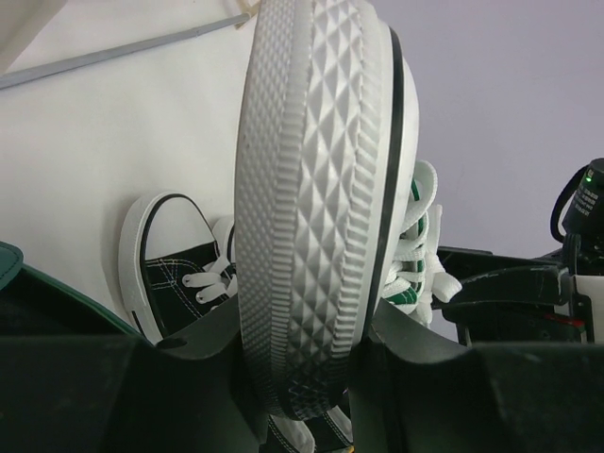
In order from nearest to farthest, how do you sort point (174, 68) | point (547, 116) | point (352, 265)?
point (352, 265) → point (174, 68) → point (547, 116)

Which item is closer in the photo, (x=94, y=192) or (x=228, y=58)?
(x=94, y=192)

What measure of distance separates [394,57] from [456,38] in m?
0.668

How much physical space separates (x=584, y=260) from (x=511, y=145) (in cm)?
41.9

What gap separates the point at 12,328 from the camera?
193mm

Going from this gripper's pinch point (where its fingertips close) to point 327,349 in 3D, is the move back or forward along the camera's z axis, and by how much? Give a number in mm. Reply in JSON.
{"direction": "back", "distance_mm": 74}

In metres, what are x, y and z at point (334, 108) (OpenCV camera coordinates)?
(0.005, -0.020, 0.063)

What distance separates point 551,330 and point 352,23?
0.733 ft

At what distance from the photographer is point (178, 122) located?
39.8cm

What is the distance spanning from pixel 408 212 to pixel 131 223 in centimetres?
23.9

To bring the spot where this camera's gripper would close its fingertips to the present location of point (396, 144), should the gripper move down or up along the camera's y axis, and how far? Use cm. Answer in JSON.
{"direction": "up", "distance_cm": 3.5}

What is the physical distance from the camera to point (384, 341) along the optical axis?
0.074 meters

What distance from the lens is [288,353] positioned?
0.244 ft

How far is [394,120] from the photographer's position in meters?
0.069

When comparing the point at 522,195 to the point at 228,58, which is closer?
the point at 228,58

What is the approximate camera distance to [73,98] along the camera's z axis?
301mm

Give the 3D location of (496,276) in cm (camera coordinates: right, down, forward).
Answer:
(11.2, 2.9, 21.6)

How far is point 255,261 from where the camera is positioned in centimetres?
7.0

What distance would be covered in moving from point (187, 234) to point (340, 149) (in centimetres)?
26.3

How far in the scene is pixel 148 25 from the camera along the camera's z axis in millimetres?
403

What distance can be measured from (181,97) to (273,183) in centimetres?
40.0

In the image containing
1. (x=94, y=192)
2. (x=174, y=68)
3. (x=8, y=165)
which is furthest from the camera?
(x=174, y=68)

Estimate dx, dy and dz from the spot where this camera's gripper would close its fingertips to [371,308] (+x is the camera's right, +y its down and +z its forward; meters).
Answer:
(0.013, -0.002, -0.070)

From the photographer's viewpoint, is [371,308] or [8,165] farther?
[8,165]

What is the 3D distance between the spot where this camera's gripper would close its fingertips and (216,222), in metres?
0.271

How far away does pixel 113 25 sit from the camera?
1.184 ft

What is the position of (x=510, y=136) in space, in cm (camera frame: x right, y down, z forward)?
(33.7, -15.1, 60.6)
